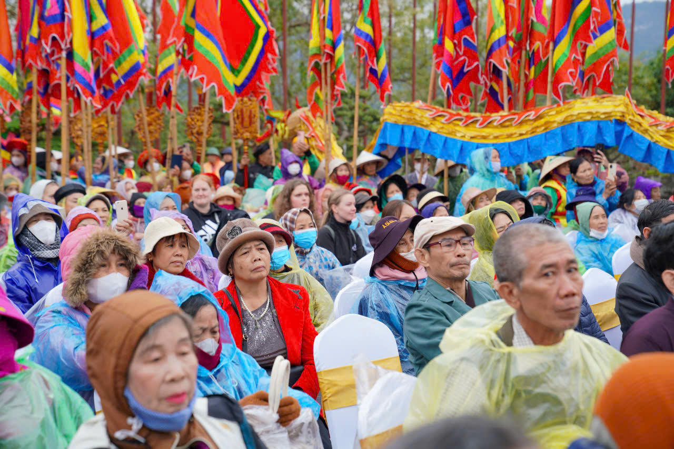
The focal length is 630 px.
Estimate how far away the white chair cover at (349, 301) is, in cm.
418.4
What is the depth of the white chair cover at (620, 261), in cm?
493.8
